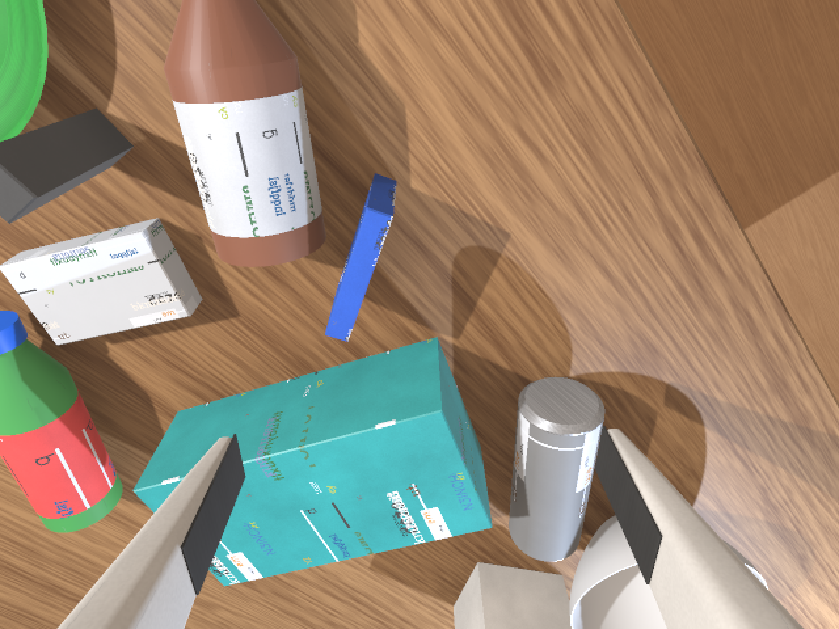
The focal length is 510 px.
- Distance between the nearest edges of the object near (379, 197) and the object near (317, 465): 47 mm
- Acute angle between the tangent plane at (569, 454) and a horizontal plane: 2°
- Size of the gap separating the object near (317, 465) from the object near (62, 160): 160 mm
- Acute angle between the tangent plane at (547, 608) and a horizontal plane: 90°
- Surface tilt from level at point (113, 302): 0°
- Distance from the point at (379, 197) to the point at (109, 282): 162 mm
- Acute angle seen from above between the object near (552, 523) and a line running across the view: 88°
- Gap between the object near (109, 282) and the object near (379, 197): 83 mm
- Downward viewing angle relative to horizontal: 58°
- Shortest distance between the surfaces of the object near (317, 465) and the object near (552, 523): 20 mm
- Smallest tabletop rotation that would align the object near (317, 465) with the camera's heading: 72°
